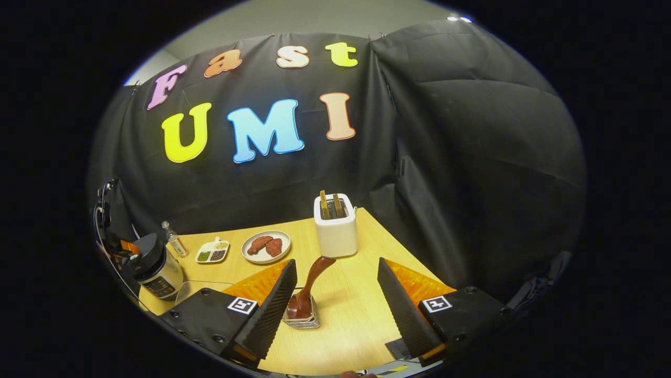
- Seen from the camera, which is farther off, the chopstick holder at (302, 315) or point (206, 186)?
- Point (206, 186)
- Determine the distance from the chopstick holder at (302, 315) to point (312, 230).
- 48 cm
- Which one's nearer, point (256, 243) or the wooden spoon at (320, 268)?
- The wooden spoon at (320, 268)
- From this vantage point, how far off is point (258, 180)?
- 79 cm
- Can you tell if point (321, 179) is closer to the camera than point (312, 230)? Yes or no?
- No
